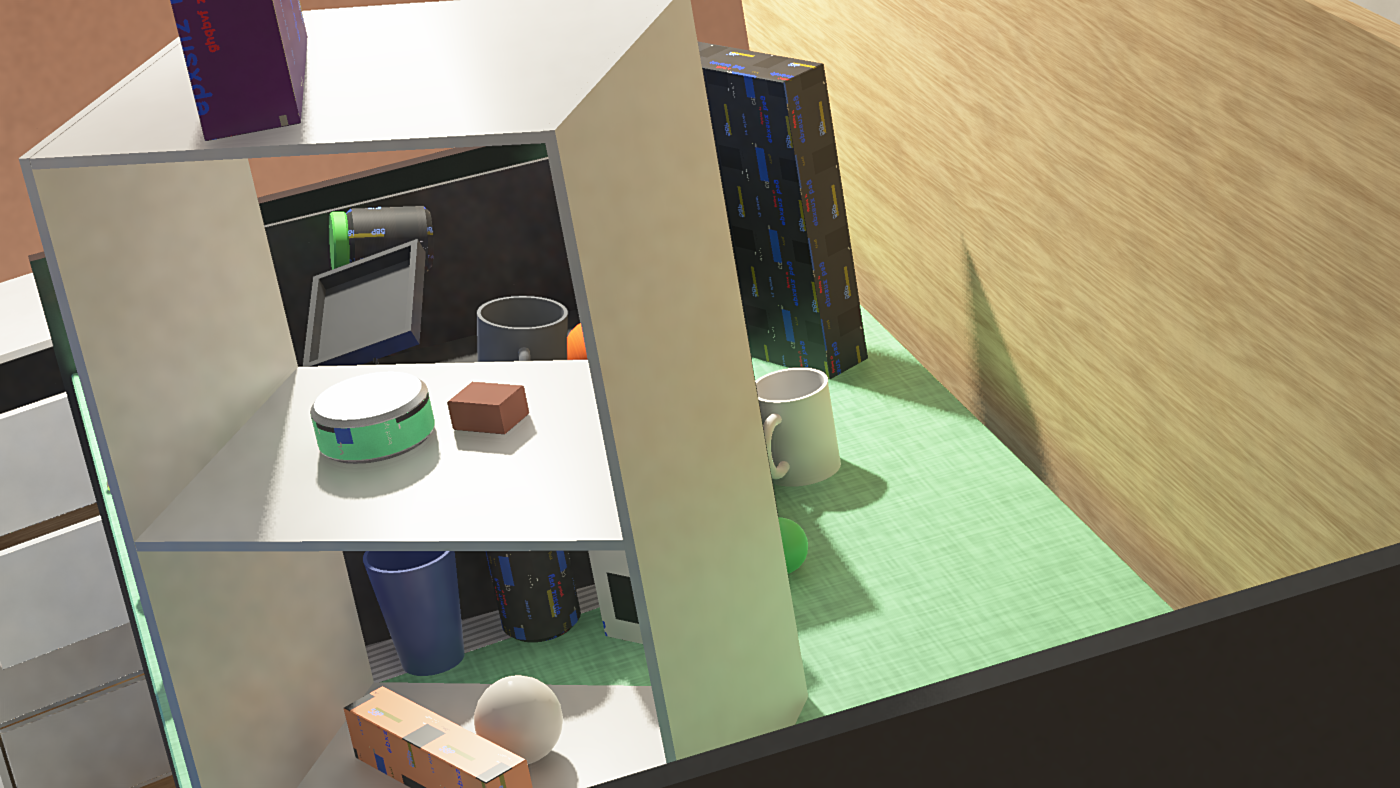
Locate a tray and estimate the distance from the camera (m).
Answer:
(366, 308), 2.741 m

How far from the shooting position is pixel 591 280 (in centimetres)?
179.1

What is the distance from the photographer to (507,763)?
6.841ft

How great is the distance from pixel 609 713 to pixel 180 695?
353 mm

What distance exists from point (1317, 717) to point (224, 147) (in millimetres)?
767

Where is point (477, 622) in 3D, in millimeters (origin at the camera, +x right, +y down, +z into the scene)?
(-185, 190, 2403)

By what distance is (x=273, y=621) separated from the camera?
216.2cm

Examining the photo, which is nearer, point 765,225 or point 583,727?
point 583,727

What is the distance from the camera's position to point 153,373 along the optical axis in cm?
200.1

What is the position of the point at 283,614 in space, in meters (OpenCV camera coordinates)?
(-0.314, 0.166, 2.178)

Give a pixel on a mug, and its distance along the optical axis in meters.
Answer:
(798,426), 2.512 meters

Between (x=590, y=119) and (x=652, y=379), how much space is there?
0.630 ft

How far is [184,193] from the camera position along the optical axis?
2.047 metres

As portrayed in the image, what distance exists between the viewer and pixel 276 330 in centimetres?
217.6

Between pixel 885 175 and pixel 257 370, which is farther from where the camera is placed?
pixel 885 175

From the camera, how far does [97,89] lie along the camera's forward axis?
527.9 cm

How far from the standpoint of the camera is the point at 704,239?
78.63 inches

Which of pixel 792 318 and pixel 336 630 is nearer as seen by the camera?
pixel 336 630

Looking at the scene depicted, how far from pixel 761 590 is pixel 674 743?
21.4 cm
